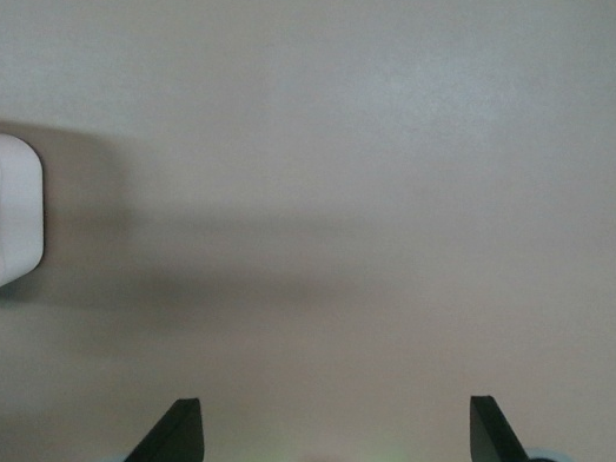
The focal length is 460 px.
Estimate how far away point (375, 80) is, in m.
0.606
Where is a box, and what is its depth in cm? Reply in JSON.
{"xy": [11, 215], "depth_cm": 55.3}
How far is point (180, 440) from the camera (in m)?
0.133
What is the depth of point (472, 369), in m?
0.690
